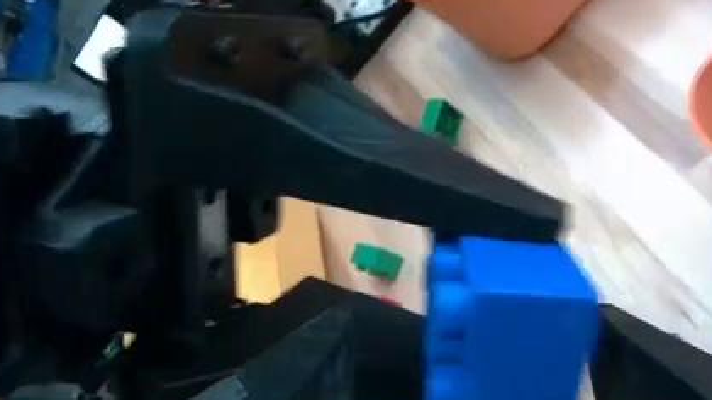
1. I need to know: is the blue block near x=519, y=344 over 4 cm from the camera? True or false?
true
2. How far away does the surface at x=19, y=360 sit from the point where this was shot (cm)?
12.4 cm
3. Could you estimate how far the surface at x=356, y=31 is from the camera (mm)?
650 mm
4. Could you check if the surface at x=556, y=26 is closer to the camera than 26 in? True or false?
true
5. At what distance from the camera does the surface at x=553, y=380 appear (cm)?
8.2 cm
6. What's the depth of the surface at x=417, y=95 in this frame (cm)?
56.0 cm
